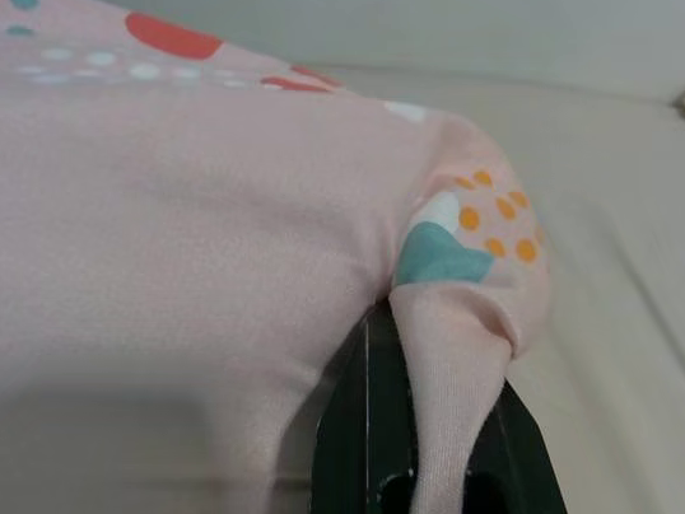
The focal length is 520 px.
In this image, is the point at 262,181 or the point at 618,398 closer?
the point at 262,181

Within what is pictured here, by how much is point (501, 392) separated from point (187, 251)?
5.4cm

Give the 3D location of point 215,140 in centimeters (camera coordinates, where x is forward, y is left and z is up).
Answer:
(10.0, 2.4, 2.2)

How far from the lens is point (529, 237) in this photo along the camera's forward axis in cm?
12.1

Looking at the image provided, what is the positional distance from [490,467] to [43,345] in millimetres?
64

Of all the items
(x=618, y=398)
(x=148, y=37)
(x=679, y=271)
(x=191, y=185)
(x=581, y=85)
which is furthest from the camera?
(x=581, y=85)

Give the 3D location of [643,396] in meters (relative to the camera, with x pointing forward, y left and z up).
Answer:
(0.435, -0.258, -0.120)

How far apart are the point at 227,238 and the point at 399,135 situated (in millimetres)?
51

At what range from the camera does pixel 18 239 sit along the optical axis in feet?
0.265

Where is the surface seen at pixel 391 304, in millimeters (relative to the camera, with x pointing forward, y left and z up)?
(88, -8, -8)

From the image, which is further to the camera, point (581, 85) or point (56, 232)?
point (581, 85)

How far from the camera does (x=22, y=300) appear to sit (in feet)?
0.253

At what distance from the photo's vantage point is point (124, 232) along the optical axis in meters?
0.086

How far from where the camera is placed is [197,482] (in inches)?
3.22

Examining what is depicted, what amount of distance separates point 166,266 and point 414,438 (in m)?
0.047

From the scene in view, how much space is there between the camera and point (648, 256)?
0.567 metres

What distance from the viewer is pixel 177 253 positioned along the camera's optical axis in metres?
0.087

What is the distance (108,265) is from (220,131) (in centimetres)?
3.4

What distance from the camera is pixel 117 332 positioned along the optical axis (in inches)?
3.14

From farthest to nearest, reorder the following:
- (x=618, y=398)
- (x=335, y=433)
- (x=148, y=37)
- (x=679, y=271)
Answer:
(x=679, y=271), (x=618, y=398), (x=148, y=37), (x=335, y=433)

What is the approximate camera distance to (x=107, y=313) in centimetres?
8.0

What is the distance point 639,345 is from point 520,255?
1.445 ft

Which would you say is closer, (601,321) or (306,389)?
(306,389)
